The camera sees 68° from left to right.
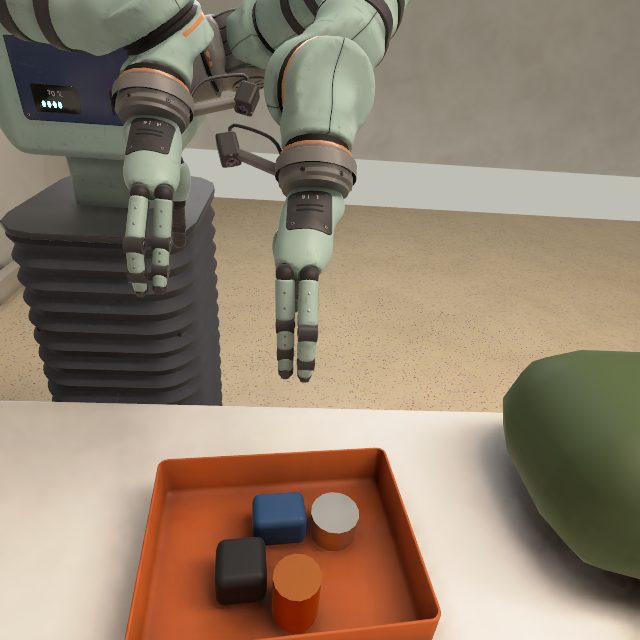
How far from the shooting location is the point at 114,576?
468 millimetres

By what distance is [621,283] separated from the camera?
10.275 ft

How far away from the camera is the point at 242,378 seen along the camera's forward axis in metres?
1.98

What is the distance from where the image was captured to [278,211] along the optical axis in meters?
3.93

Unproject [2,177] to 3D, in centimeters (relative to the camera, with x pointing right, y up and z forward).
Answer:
(-163.4, 73.3, 244.4)

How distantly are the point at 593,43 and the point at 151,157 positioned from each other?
22.004ft

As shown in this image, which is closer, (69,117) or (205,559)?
(205,559)

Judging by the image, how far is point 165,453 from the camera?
1.998 ft

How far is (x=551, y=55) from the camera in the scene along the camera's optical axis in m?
5.45

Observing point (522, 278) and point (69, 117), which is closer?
point (69, 117)

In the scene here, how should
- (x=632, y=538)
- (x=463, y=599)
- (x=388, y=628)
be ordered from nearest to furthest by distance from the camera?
(x=388, y=628)
(x=632, y=538)
(x=463, y=599)

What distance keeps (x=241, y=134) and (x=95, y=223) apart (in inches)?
211.68

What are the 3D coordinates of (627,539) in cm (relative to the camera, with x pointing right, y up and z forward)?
(27.7, -19.8, 42.8)

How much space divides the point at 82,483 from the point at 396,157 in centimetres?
595.6

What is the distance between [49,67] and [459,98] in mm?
5798

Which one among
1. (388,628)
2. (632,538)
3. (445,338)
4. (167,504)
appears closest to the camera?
(388,628)

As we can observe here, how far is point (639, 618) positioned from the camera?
1.540 feet

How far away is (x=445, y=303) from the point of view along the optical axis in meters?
2.70

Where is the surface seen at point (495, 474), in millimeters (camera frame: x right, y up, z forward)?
(228, -201, 618)

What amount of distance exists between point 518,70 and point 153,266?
6358mm

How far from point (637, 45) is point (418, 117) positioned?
2.56 meters

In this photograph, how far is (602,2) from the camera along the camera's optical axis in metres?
5.21

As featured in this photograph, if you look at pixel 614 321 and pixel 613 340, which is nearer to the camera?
pixel 613 340
